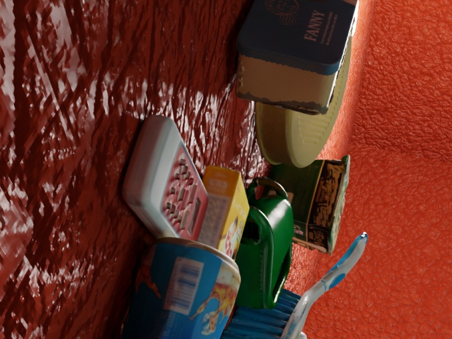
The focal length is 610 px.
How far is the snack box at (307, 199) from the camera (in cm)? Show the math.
Edge pixels: (320, 159), (320, 251)
Real size: about 12.7 cm
Apparent size = 251 - 159 = 92 px
Depth = focal length * real size / apparent size = 610 * 12.7 / 92 = 84.2 cm
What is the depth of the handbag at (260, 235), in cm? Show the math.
Edge pixels: (276, 181), (255, 308)
Real size: about 13.7 cm
Apparent size = sqrt((276 - 255)^2 + (308 - 181)^2) = 129 px
Depth = focal length * real size / apparent size = 610 * 13.7 / 129 = 64.8 cm
